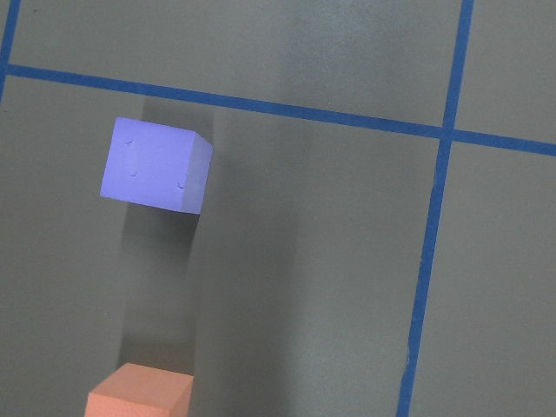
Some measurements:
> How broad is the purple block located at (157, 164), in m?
about 0.079 meters
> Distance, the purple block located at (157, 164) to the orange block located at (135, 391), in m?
about 0.170 meters
